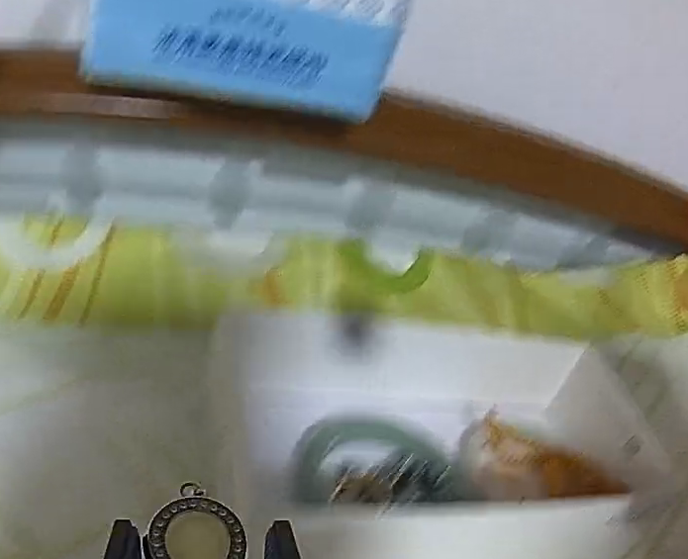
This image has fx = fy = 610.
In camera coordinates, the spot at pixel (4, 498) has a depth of 17.2 cm.
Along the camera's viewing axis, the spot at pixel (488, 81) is 38.9 cm out.
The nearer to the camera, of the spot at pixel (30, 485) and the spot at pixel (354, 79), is the spot at pixel (30, 485).
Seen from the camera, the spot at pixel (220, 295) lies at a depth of 29.8 cm.
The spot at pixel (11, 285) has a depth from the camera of 26.1 cm.
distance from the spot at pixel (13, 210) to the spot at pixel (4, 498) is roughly 24.9 cm
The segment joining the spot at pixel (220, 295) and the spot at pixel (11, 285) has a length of 10.4 cm.
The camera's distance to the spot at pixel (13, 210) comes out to 36.1 cm.
